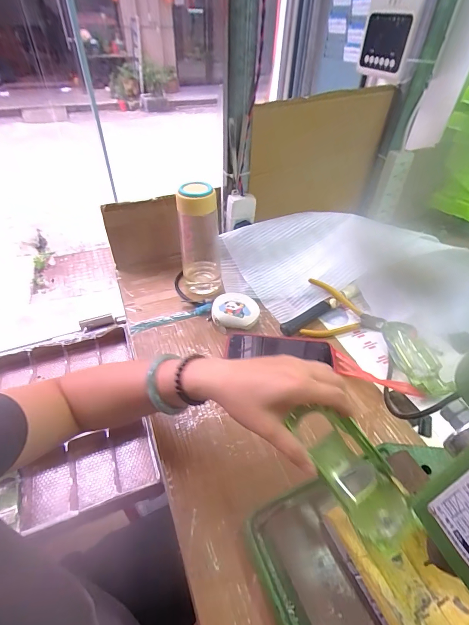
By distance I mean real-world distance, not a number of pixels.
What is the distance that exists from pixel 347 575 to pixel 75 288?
2.08 meters

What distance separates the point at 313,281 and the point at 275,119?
31.2cm

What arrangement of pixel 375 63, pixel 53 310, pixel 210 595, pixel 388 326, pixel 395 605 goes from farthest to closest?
1. pixel 53 310
2. pixel 375 63
3. pixel 388 326
4. pixel 210 595
5. pixel 395 605

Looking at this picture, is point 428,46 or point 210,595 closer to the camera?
point 210,595

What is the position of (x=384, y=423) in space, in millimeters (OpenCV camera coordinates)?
(202, 150, 442)

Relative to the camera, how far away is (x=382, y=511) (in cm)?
28.1

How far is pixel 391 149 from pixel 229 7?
0.46 metres

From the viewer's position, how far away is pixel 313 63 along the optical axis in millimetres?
1059

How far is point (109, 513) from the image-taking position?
24.36 inches

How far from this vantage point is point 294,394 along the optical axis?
0.28m

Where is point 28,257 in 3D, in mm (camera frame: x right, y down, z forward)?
(-1497, -399, 2388)

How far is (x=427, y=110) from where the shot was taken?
0.88 metres

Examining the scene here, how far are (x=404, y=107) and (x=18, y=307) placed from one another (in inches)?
79.80

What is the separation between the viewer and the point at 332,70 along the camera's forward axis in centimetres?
102.5

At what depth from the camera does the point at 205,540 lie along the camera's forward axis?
34.5 cm

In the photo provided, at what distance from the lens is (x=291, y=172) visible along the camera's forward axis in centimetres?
72.1

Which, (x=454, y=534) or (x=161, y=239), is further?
(x=161, y=239)

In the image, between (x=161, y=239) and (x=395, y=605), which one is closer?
(x=395, y=605)

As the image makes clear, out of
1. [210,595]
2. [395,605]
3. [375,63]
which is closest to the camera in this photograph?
[395,605]

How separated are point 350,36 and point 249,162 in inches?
24.93

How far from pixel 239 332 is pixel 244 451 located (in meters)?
0.20

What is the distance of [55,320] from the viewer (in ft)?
5.71

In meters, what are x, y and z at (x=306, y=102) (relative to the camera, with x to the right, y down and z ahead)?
(0.137, -0.403, 0.630)
